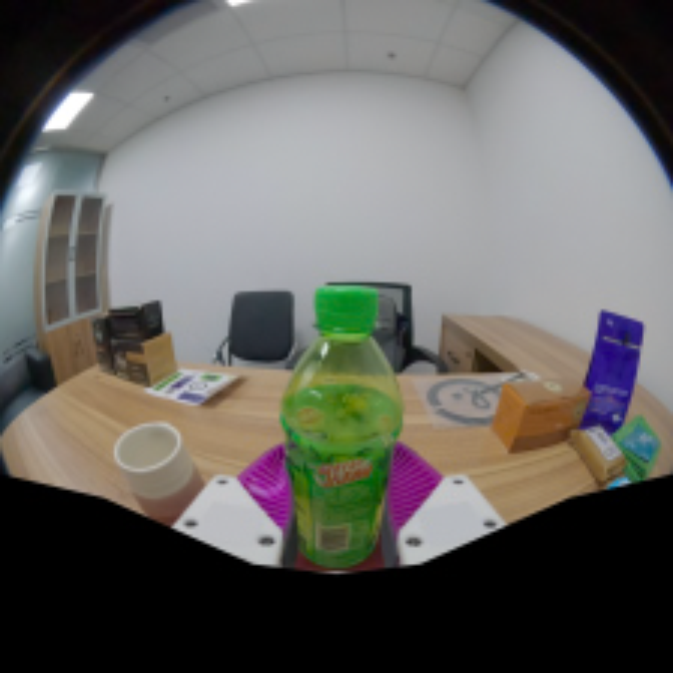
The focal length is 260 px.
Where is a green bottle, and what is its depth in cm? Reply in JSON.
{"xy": [344, 431], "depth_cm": 9.1}
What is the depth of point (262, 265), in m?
1.58
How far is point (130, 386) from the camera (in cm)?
41.8
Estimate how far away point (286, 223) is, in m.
1.51
